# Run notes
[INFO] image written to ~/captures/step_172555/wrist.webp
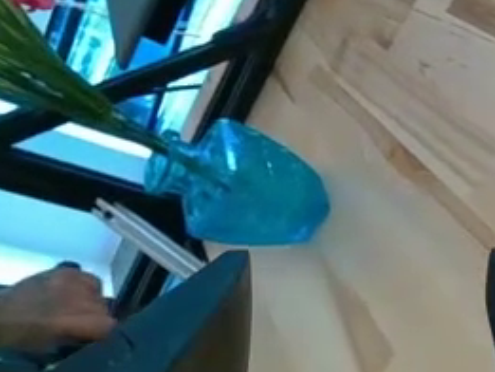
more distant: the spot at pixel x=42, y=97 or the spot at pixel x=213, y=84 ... the spot at pixel x=213, y=84
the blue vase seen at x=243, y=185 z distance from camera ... 42 cm
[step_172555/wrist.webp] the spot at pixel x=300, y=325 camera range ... 45 cm
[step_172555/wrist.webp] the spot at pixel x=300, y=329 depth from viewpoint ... 45 cm
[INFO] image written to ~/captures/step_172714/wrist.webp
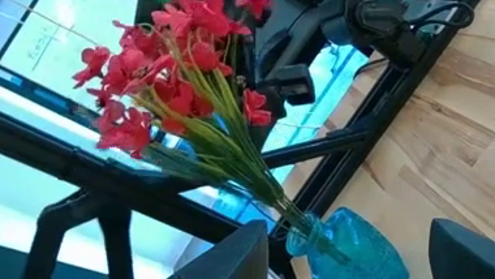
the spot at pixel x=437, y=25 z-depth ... 56 cm
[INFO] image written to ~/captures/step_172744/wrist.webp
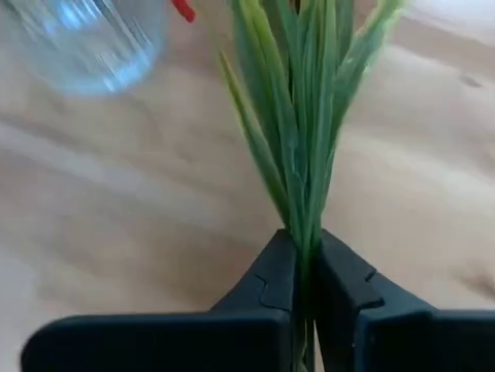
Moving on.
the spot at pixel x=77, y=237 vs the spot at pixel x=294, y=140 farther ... the spot at pixel x=77, y=237
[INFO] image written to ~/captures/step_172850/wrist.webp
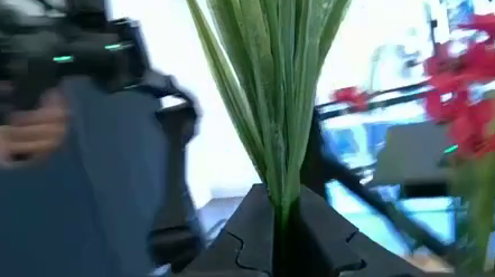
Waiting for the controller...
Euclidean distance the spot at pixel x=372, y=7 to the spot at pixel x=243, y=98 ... 296 cm
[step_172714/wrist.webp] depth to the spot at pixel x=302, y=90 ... 44 cm
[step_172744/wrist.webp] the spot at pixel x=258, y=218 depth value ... 13 cm
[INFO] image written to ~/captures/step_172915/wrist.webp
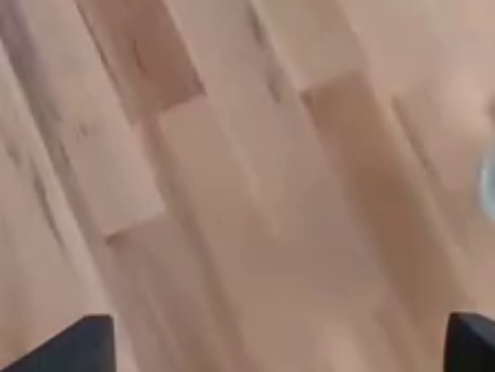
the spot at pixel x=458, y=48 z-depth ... 41 cm
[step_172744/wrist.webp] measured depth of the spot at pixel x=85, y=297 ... 13 cm
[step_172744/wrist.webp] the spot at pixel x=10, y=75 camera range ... 15 cm
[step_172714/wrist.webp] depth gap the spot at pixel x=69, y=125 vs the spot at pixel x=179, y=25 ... 281 cm
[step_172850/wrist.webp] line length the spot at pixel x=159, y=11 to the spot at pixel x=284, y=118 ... 325 cm
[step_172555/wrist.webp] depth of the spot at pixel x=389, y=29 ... 46 cm
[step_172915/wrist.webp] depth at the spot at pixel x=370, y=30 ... 40 cm
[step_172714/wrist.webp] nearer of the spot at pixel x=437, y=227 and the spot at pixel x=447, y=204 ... the spot at pixel x=437, y=227
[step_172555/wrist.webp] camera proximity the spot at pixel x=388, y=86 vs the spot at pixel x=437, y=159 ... the spot at pixel x=437, y=159
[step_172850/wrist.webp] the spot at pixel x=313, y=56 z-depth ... 9 cm
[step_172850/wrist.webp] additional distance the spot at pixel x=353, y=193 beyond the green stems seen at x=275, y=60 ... 36 cm
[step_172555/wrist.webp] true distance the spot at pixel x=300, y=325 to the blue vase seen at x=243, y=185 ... 11 cm
